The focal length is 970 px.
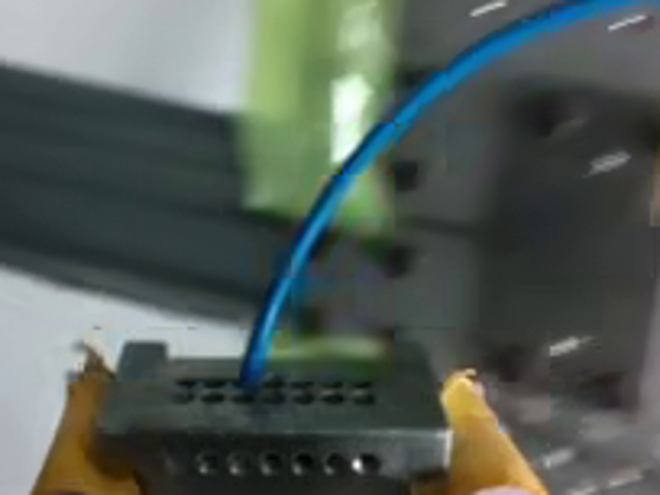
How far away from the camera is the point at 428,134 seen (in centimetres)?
31.7

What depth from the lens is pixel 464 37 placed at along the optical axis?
12.08 inches

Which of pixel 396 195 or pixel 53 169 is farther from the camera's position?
pixel 53 169

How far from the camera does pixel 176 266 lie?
14.62 inches

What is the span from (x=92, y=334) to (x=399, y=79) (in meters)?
0.166

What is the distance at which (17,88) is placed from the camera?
0.384 metres

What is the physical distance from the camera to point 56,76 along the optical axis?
14.76 inches

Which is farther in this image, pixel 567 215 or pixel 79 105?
pixel 79 105

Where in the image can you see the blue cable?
(477, 50)

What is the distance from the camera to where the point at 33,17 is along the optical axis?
0.372 meters

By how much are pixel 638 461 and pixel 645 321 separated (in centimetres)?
4.7

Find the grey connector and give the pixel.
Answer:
(263, 402)

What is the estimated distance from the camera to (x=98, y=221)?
0.382 m

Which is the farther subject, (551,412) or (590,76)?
(551,412)

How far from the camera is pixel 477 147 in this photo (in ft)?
1.025

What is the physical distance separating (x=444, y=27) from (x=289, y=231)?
0.295 feet

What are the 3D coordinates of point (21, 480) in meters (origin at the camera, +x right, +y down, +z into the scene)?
(-0.139, 0.105, 0.427)

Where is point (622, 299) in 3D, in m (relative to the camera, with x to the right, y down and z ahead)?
(0.088, 0.016, 0.303)
